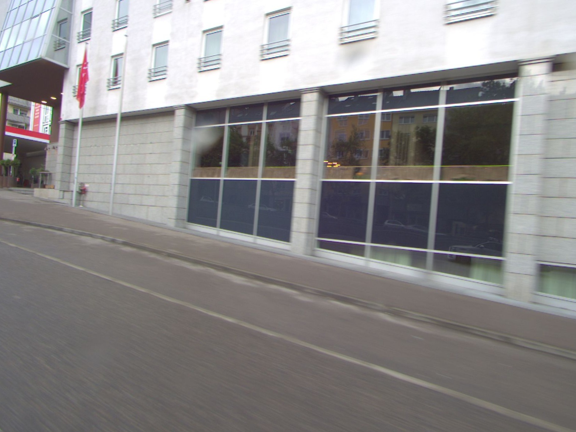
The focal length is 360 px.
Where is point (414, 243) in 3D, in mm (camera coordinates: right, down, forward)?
(3727, 794, 10521)

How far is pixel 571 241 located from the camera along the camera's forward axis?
8397mm

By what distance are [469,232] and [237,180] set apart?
28.0 feet

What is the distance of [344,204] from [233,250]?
150 inches

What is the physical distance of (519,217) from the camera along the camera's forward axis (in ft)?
28.3

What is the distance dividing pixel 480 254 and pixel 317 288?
502 cm

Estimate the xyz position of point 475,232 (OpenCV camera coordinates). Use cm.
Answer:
(506, 44, 960)

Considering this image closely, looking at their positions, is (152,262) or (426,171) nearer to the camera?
(152,262)

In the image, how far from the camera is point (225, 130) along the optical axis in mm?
17383

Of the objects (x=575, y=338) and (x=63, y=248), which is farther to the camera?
(x=63, y=248)

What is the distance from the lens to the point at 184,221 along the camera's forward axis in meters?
15.8

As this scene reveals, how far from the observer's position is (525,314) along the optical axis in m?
6.98

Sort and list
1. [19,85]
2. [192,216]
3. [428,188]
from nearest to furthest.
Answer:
[428,188] < [192,216] < [19,85]

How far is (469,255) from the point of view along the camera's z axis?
9628 millimetres

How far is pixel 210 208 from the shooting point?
1518 centimetres

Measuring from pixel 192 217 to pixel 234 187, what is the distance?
2.75 meters

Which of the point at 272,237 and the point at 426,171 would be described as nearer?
the point at 426,171

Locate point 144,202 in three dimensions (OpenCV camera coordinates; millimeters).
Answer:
(-6669, -612, 17424)

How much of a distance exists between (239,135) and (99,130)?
25.5 feet

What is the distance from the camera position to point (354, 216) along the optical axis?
38.0ft

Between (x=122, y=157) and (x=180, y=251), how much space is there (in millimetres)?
10728

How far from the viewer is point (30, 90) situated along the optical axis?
25764 mm

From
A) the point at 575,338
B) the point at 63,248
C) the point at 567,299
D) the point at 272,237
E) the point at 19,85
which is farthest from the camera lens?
the point at 19,85
